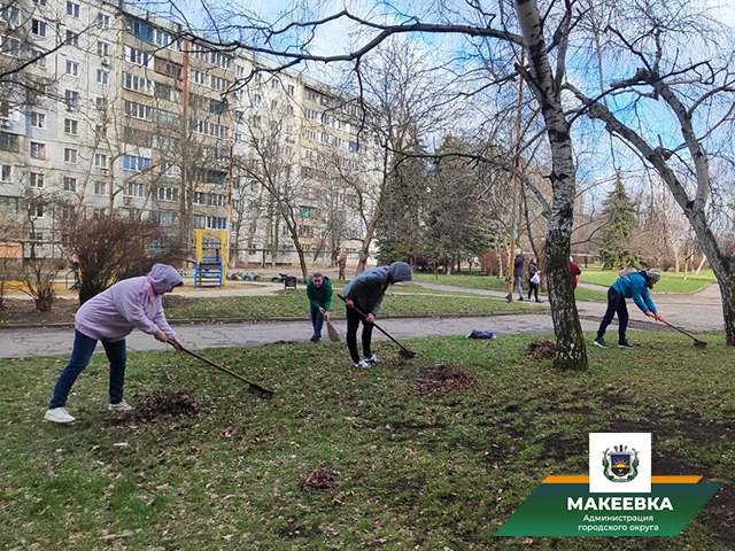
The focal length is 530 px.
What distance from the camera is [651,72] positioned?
24.7ft

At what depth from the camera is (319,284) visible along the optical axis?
10.1m

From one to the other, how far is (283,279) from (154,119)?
71.4 feet

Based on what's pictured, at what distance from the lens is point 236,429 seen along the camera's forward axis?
16.7ft

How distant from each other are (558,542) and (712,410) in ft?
10.8

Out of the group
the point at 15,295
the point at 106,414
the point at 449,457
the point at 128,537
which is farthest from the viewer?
the point at 15,295

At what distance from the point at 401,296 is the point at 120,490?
16.2 meters

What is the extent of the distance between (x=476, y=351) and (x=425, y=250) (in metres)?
30.8

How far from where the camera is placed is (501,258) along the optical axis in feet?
124

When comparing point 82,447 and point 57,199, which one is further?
point 57,199

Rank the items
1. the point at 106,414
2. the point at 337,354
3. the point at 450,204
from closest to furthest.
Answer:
the point at 106,414
the point at 337,354
the point at 450,204

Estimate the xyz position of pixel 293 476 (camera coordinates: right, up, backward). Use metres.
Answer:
(-0.56, -1.52, -4.02)

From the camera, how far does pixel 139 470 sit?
423 centimetres

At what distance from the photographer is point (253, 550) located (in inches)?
120

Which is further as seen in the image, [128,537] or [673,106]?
[673,106]

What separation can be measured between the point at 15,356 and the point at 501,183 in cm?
929

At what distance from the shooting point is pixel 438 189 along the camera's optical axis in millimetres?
13344

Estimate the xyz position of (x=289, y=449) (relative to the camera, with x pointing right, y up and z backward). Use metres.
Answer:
(-0.67, -1.50, -4.60)

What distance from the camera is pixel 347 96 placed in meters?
9.86

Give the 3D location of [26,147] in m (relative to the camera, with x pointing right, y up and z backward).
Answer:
(-24.34, 9.15, -38.09)

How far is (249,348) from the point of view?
9.35 m

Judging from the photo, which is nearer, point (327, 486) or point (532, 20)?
point (327, 486)

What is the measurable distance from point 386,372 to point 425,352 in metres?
1.86
